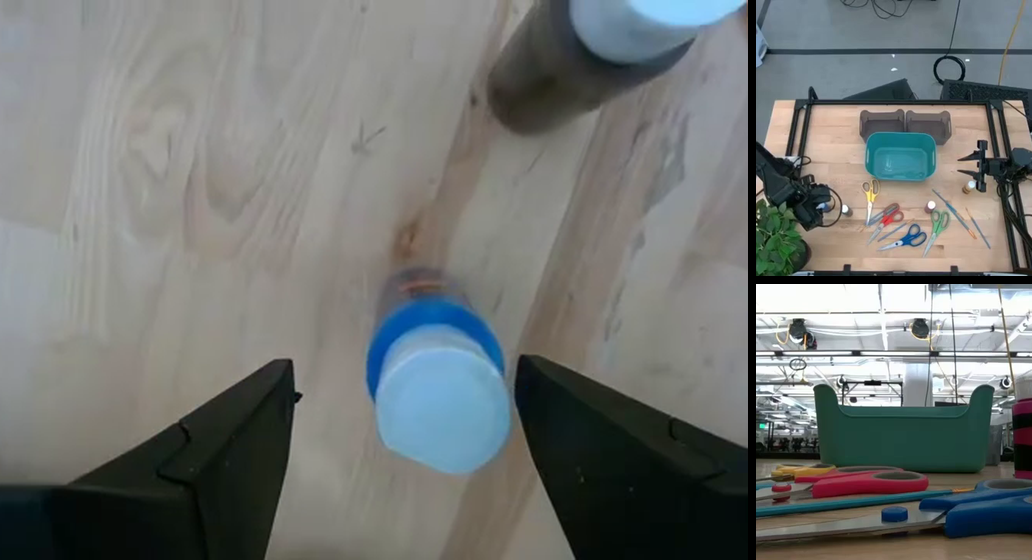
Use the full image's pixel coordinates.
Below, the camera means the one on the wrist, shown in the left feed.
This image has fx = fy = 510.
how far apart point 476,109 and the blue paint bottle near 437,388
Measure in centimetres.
12.6 centimetres
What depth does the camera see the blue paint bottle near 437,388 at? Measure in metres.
0.094 metres
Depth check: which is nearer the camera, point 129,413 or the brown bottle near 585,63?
the brown bottle near 585,63
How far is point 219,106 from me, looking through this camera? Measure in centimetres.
18.9 centimetres
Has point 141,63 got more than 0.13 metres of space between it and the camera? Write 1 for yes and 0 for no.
1
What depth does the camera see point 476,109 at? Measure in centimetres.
18.6 centimetres
